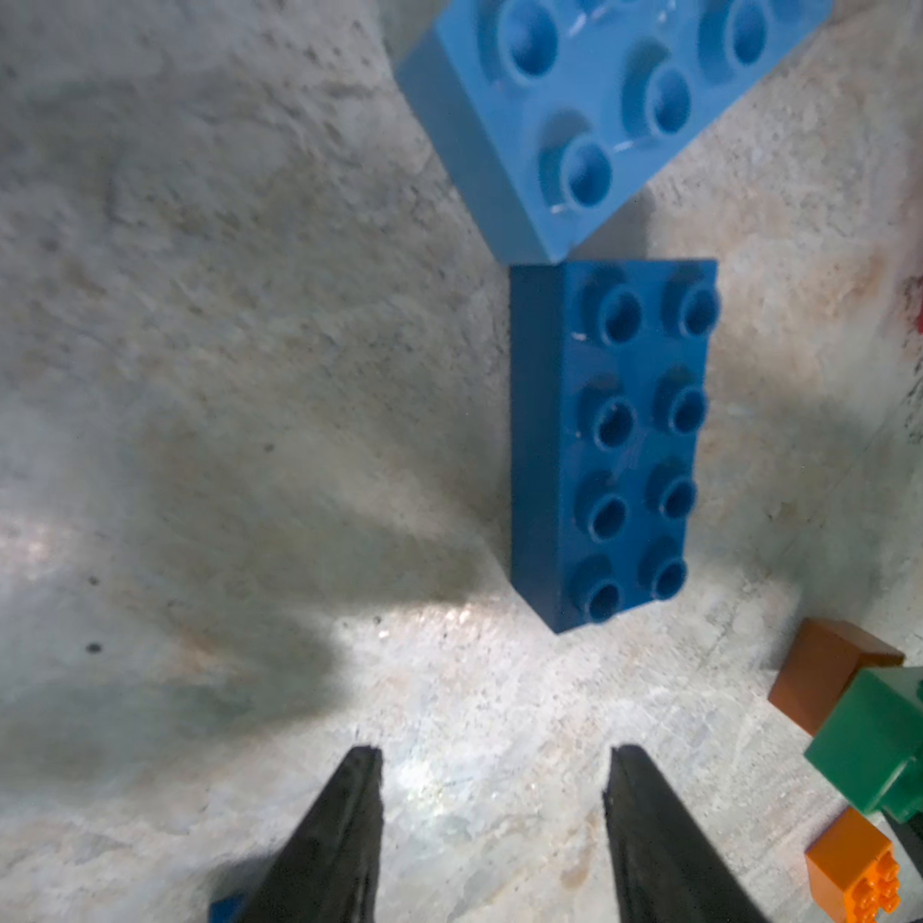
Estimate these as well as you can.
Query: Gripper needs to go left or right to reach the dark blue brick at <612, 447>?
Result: I'd say right.
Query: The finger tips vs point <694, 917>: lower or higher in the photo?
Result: The finger tips are higher in the photo.
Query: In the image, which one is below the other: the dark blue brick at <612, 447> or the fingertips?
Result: The fingertips appear below the dark blue brick at <612, 447> in the image.
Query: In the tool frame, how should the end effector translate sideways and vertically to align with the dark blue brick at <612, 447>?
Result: The alignment correction needed for the dark blue brick at <612, 447> in the end effector's frame is 20 mm to the right and 52 mm up.
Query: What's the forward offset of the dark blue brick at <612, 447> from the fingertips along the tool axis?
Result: The dark blue brick at <612, 447> is 17 mm ahead.
